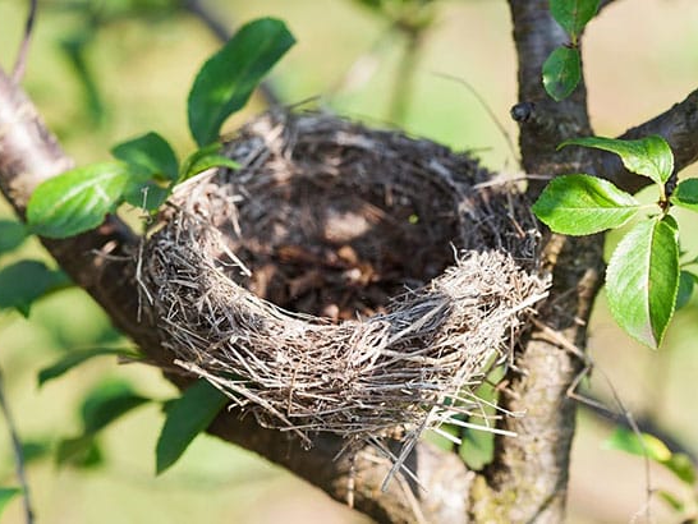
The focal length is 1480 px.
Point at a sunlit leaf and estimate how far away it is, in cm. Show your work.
Pixel: (644, 280)
Endpoints: (638, 340), (652, 219)
Size in the image = sqrt((652 - 638)^2 + (340 - 219)^2) = 122 px
Real size: about 3.1 cm
Distance from the camera = focal length * real size / size in the image = 1480 * 3.1 / 122 = 37.6 cm
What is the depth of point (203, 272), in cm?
43.7
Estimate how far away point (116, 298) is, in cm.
46.3
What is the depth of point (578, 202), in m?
0.384
